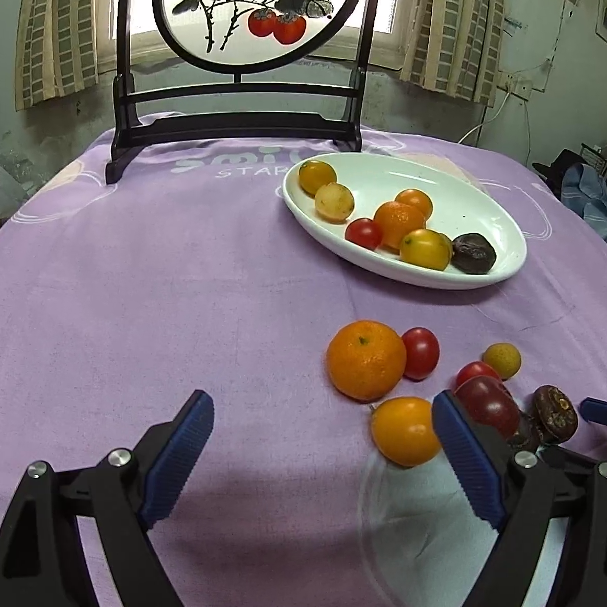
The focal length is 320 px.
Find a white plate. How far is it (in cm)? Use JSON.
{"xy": [375, 178], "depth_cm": 37.0}
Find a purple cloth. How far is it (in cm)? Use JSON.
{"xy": [154, 287], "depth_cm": 21.4}
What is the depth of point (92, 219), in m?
0.256
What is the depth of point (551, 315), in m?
0.251
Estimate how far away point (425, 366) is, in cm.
17.9
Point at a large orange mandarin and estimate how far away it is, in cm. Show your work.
Position in the image: (366, 355)
Endpoints: (338, 389), (393, 330)
Size in the image = sqrt((393 - 338)^2 + (389 - 330)^2) = 81 px
Real size: about 4.3 cm
Depth = focal length * real size / size in the image = 320 * 4.3 / 81 = 17.0 cm
